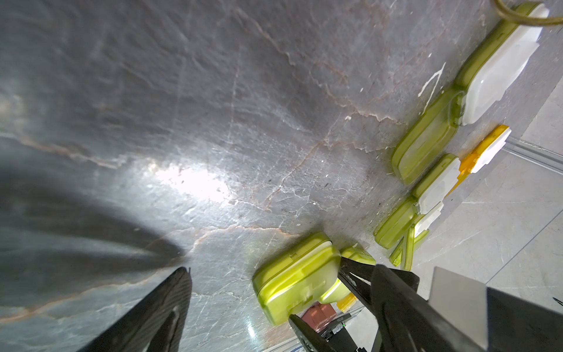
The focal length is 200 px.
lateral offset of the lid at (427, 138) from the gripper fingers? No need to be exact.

Right 12 centimeters

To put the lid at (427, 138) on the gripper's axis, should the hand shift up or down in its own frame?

Up

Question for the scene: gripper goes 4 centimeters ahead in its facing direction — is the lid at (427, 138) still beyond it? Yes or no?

Yes

